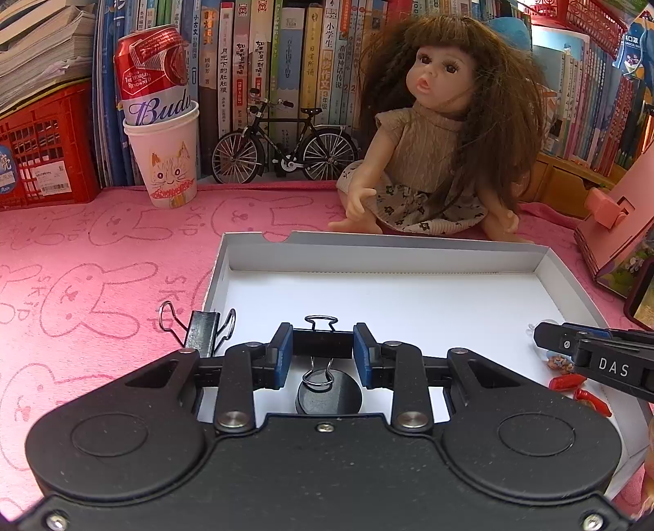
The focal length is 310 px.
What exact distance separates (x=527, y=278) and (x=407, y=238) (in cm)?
14.4

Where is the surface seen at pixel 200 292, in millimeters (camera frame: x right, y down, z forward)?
(-89, 25, 205)

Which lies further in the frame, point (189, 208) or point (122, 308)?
point (189, 208)

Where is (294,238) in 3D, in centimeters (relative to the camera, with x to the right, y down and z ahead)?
(-2.2, -1.4, 21.5)

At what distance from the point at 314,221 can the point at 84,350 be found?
22.8 centimetres

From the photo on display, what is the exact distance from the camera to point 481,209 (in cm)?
27.6

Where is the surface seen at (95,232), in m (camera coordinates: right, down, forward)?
(-0.232, -0.025, 0.243)

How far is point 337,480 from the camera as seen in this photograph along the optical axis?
0.04m

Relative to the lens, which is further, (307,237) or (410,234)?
(410,234)

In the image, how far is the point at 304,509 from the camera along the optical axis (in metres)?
0.04

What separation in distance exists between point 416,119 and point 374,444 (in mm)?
276

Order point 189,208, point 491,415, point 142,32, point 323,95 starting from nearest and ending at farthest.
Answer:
1. point 491,415
2. point 142,32
3. point 189,208
4. point 323,95

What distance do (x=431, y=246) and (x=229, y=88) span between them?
273 mm

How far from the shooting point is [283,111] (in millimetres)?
323

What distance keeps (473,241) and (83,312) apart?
1.028 ft

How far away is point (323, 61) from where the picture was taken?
30.1cm

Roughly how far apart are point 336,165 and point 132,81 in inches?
9.40

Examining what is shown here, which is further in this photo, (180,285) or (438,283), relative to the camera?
(438,283)

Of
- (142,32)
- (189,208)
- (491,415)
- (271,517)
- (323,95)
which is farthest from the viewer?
(323,95)

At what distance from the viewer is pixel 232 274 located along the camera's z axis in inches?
8.50

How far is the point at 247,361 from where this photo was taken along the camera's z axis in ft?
0.29

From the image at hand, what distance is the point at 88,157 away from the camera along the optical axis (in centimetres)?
26.9

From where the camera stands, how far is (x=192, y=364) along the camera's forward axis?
0.08 m
